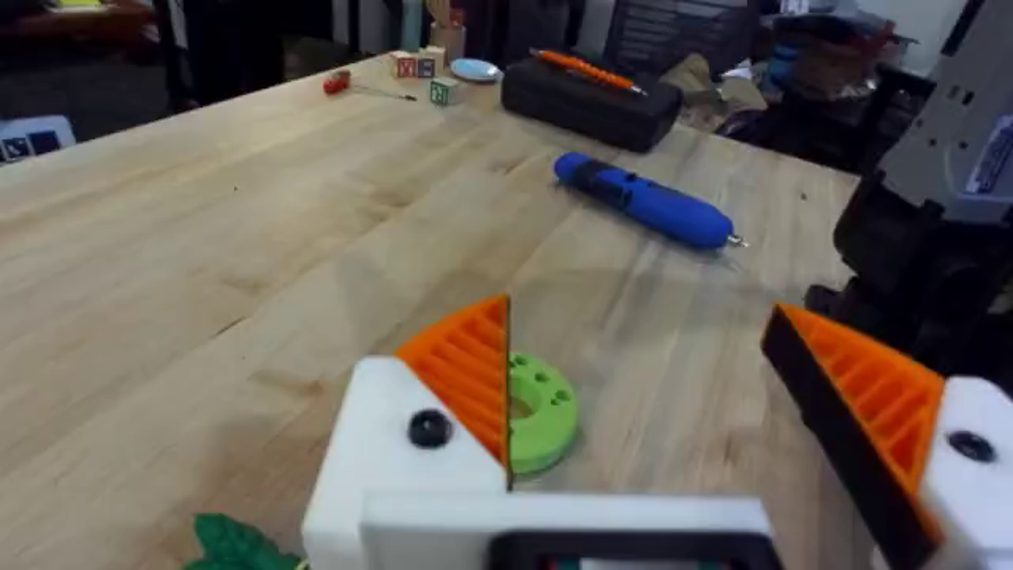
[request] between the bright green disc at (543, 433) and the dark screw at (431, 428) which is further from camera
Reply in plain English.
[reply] Seen from the camera, of the bright green disc at (543, 433) and the dark screw at (431, 428) the further one is the bright green disc.
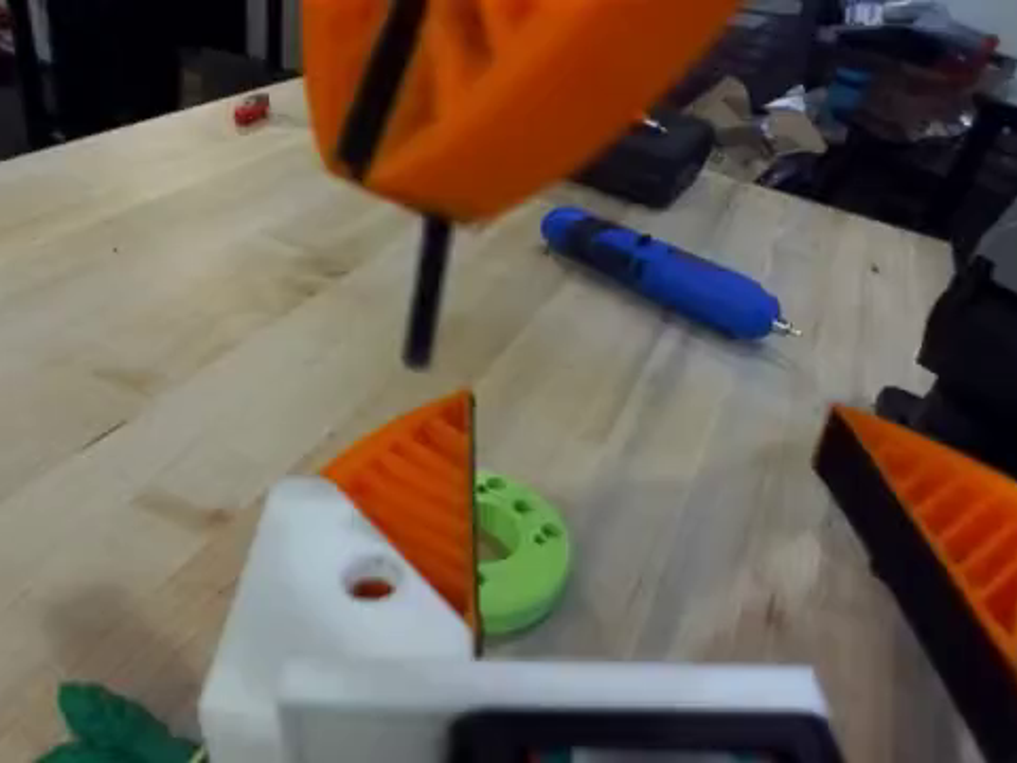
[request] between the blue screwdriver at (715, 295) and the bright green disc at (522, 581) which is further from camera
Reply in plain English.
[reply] Seen from the camera, of the blue screwdriver at (715, 295) and the bright green disc at (522, 581) the further one is the blue screwdriver.
